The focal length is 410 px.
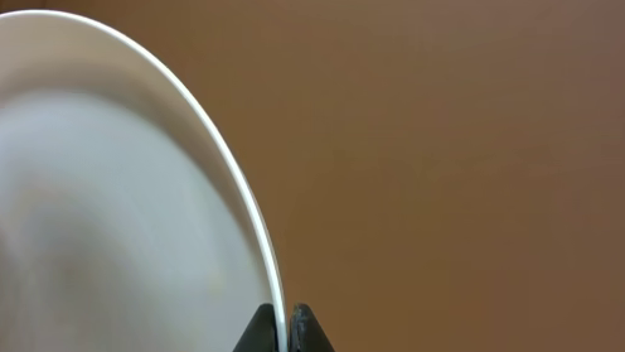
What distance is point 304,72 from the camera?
1.409 ft

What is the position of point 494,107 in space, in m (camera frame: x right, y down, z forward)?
(0.156, -0.059, 0.362)

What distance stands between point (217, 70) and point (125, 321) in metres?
0.394

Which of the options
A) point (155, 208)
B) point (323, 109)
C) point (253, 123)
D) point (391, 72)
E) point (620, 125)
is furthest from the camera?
point (253, 123)

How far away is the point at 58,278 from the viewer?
0.129m

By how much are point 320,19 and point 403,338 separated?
1.091 ft

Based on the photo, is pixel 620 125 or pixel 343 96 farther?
pixel 343 96

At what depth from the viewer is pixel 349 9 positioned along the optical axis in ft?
1.324

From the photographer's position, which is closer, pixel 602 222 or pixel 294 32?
pixel 602 222

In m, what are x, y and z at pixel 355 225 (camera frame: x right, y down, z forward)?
(0.044, 0.050, 0.425)

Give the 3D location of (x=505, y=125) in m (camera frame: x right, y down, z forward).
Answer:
(0.165, -0.043, 0.361)

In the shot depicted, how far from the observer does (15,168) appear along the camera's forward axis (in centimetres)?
12.8

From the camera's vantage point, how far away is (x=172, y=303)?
0.117 metres

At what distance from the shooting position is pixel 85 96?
0.386 feet

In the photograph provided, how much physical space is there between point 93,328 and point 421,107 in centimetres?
33.1

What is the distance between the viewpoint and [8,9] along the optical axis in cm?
57.1

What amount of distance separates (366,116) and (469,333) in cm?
22.6

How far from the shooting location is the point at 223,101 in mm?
474

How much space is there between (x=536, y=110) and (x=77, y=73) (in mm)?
347

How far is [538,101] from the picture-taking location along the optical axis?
0.349 m

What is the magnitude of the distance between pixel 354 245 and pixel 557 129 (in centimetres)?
20.8

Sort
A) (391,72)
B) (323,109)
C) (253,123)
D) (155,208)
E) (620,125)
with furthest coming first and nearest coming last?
(253,123) > (323,109) > (391,72) > (620,125) > (155,208)

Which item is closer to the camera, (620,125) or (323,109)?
(620,125)
